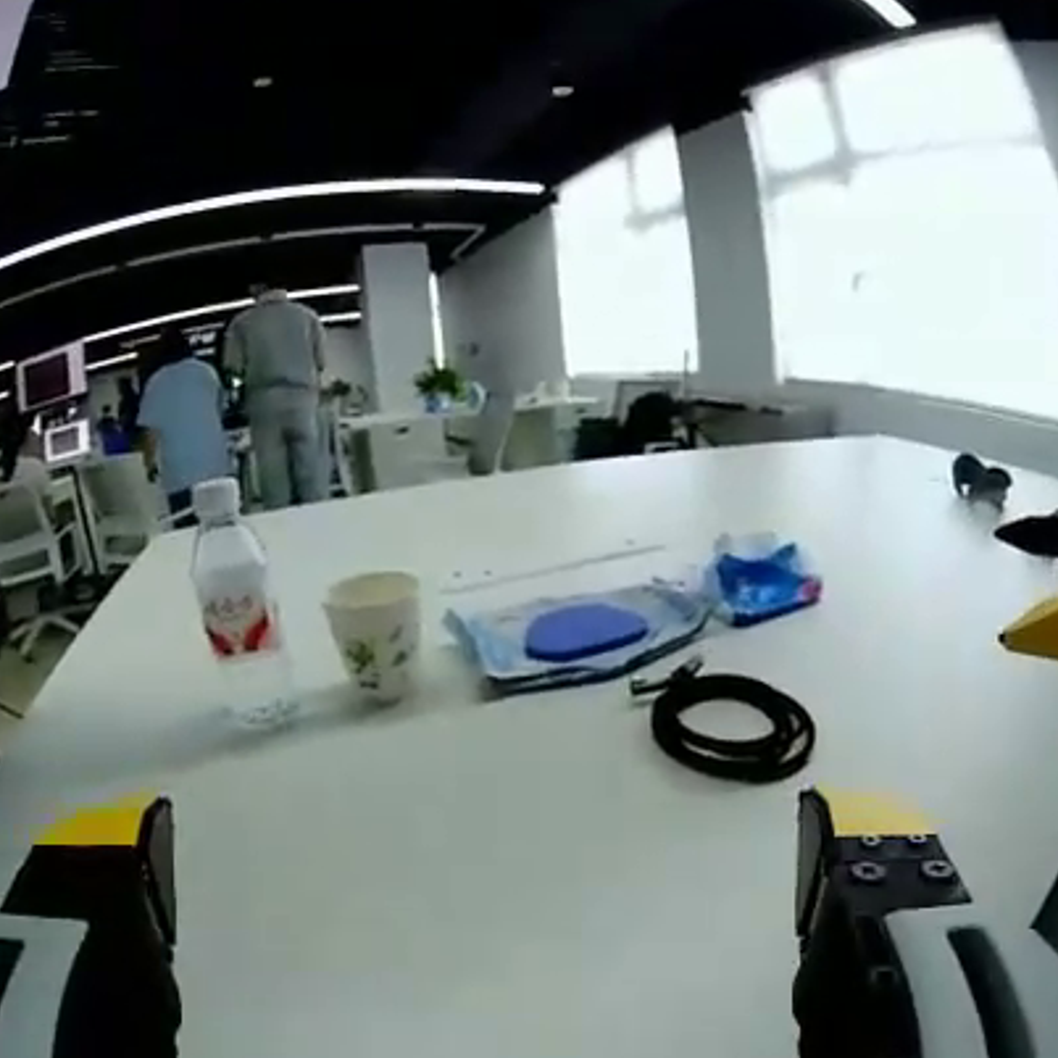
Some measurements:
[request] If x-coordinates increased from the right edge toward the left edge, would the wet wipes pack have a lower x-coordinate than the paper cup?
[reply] yes
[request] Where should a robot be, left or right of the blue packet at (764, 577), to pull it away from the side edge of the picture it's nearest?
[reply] left
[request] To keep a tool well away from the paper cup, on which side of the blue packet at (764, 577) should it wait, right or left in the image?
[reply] right
